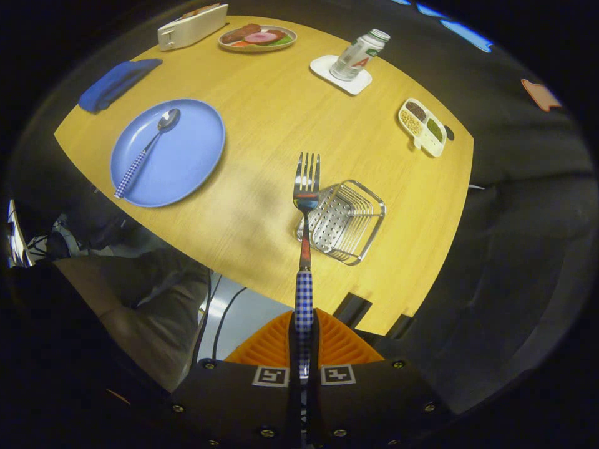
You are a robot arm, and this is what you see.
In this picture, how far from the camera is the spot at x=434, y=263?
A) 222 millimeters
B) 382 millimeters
B)
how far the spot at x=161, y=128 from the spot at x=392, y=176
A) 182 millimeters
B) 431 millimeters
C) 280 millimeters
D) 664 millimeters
B)
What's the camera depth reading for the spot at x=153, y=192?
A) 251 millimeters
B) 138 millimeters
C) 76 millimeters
A)
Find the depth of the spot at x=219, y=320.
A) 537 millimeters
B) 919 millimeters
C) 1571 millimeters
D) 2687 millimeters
B)
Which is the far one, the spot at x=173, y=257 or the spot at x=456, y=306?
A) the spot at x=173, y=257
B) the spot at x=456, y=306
A)
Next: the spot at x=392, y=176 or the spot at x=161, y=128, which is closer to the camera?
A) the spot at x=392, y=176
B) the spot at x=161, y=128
B)
